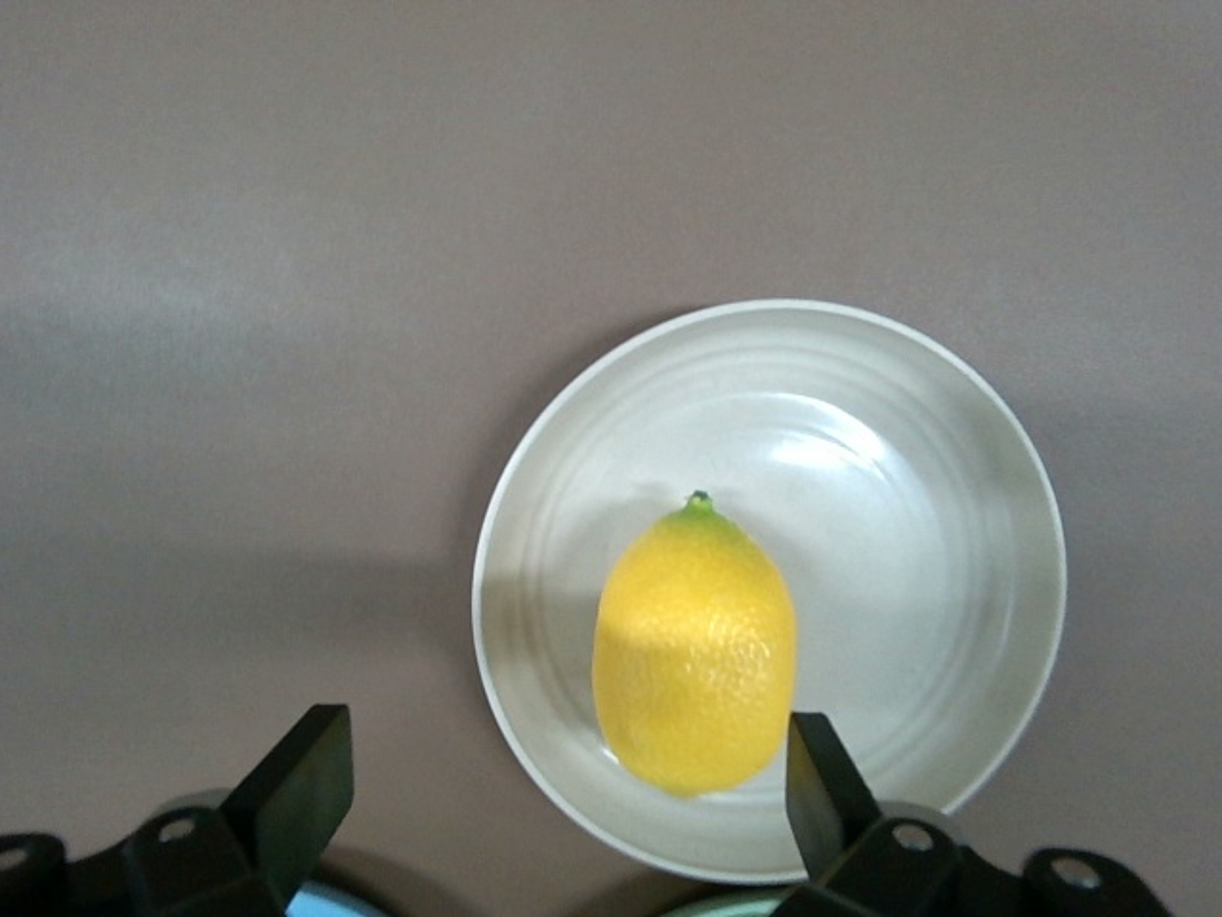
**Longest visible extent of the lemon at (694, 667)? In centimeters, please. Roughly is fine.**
~9cm

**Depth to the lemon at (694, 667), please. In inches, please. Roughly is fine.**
~8in

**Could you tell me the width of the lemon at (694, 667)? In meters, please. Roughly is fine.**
~0.06m

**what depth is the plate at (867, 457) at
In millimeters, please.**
~251mm

